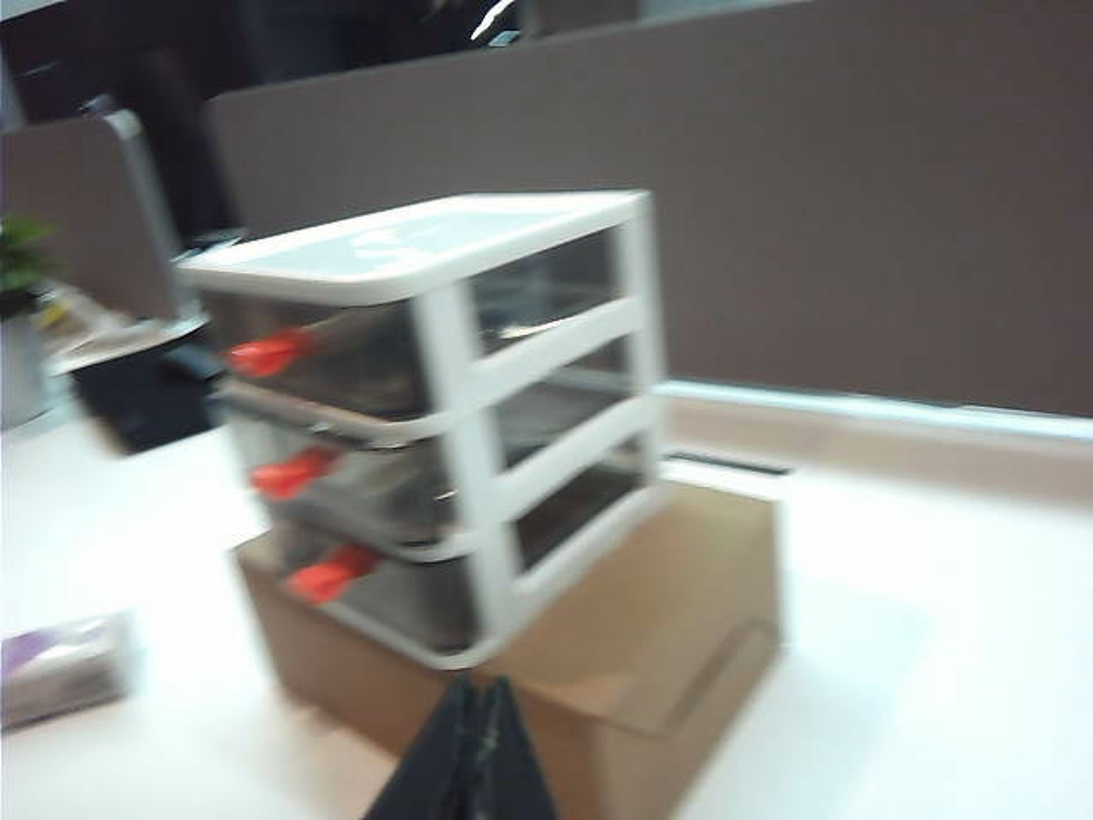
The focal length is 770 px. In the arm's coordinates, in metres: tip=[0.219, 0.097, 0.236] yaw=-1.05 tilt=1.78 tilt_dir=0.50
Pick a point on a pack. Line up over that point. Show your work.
Pack: at (60, 668)
Where the gripper would land: below the image
Gap right in the image ≈ -0.287 m
Gap up in the image ≈ 0.272 m
Image right, in the arm's axes = (cos(yaw), sin(yaw)) = (cos(-1.05), sin(-1.05)) = (0.498, -0.867)
Image up, in the arm's axes = (-sin(yaw), cos(yaw)) = (0.867, 0.498)
Move = gap right · image right + gap up · image up = -0.287 · (0.498, -0.867) + 0.272 · (0.867, 0.498) = (0.093, 0.384) m
New position = tip + move = (0.219, 0.097) + (0.093, 0.384) = (0.312, 0.481) m
Length of the move = √(0.093² + 0.384²) = 0.395 m
Lined up already (within 0.02 m)? 0.395 ≥ 0.02, so no
